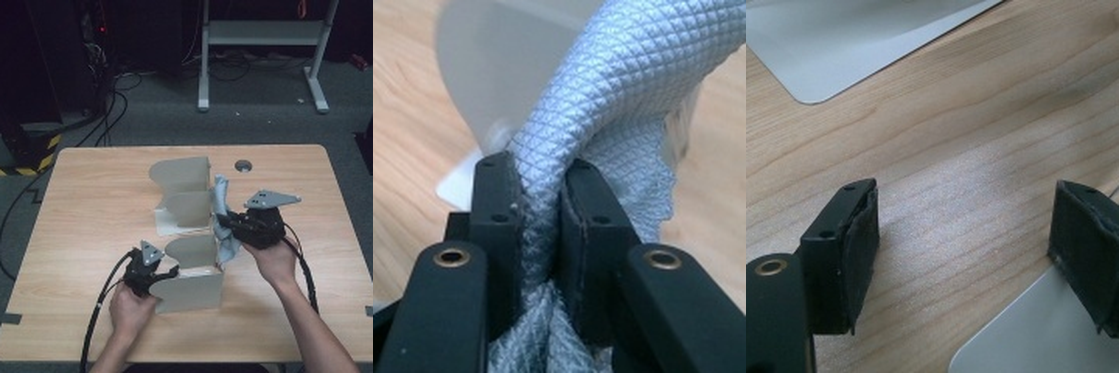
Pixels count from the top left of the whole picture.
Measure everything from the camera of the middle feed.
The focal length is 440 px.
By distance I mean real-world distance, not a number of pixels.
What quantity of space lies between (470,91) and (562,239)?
0.13 meters

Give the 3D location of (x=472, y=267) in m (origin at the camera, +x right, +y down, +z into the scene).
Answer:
(-0.014, 0.013, 0.069)

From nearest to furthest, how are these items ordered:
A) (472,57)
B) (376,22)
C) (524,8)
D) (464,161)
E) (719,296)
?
(719,296) → (524,8) → (472,57) → (464,161) → (376,22)

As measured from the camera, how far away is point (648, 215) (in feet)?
0.42

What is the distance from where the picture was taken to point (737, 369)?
0.05 meters

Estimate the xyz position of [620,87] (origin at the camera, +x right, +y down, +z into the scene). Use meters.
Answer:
(0.013, -0.022, 0.099)

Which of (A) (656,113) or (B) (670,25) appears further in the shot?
(A) (656,113)

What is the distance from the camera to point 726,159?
0.32m

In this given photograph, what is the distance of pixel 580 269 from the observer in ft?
0.27

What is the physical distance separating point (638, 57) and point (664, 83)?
11mm

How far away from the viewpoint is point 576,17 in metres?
0.25

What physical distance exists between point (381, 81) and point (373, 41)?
0.08 meters

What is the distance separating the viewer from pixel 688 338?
0.191ft

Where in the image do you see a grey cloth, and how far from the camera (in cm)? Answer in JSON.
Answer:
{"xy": [642, 47], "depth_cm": 9.7}

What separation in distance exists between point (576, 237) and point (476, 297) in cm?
2.7

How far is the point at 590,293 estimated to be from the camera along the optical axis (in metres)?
0.08

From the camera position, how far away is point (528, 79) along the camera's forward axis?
0.574 feet

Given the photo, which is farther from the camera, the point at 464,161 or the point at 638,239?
the point at 464,161
